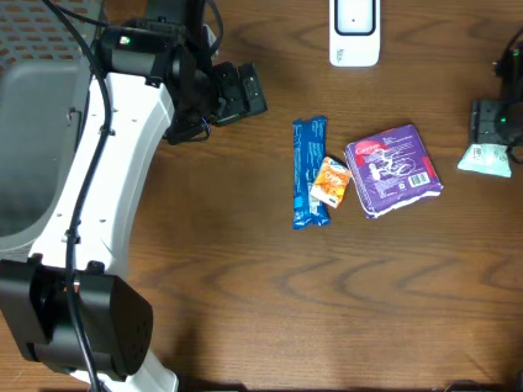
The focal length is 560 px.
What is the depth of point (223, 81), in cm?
68.5
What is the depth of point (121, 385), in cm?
53.4
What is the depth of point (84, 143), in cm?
47.2
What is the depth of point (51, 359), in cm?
46.9
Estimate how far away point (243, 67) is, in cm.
71.0
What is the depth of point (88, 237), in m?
0.43
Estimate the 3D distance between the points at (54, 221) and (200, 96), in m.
0.24
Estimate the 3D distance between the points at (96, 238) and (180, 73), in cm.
18.1
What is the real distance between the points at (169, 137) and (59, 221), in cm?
30.1
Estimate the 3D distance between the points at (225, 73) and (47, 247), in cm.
32.9
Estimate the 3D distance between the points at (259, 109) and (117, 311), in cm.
33.4
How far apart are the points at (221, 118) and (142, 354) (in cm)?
29.7
